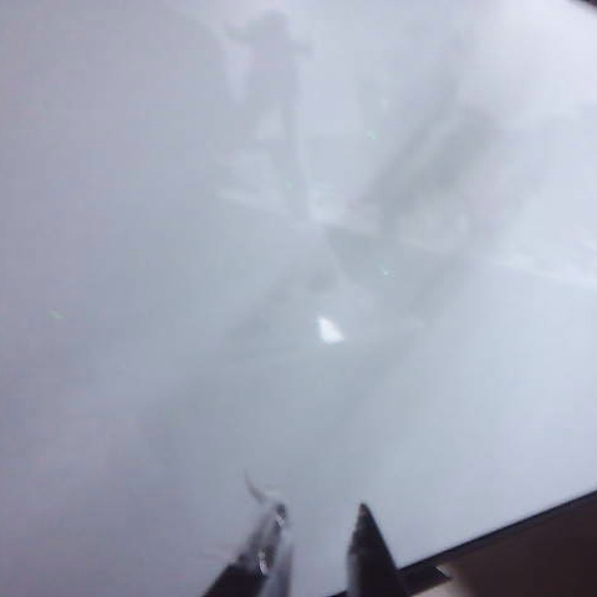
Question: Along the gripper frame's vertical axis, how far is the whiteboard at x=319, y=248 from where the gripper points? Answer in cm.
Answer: 11.6 down

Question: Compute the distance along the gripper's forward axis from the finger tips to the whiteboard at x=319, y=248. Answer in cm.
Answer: 37.9

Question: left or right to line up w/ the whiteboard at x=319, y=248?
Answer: left

